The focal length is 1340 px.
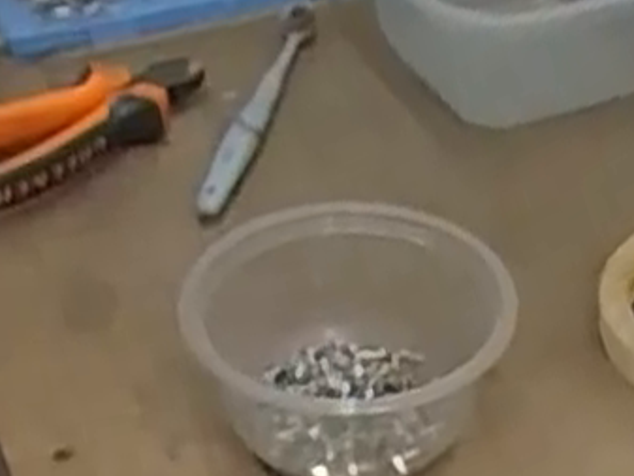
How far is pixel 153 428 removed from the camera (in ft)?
1.70

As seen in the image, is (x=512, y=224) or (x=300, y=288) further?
(x=512, y=224)

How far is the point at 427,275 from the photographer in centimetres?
55.8

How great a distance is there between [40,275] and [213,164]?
0.291ft

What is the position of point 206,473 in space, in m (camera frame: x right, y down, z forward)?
(-0.039, 0.086, 0.500)

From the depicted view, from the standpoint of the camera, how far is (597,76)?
697 millimetres

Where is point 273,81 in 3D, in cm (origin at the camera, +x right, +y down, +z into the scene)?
(-2.1, -8.2, 72.0)

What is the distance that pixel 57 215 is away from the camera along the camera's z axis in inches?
24.47

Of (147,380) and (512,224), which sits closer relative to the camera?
(147,380)

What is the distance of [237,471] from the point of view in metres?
0.50

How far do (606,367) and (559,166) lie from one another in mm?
213

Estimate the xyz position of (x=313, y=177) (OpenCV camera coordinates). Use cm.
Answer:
(-0.1, -3.1, 69.7)

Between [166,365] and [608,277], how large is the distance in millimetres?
178

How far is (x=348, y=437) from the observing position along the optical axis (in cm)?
48.8

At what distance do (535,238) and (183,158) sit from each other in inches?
7.91

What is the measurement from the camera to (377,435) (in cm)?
49.0

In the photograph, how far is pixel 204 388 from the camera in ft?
1.68

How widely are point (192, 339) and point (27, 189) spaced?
5.29 inches

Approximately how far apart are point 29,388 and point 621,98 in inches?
13.64

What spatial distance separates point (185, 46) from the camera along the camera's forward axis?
2.330ft

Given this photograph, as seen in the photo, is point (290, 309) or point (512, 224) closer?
point (290, 309)
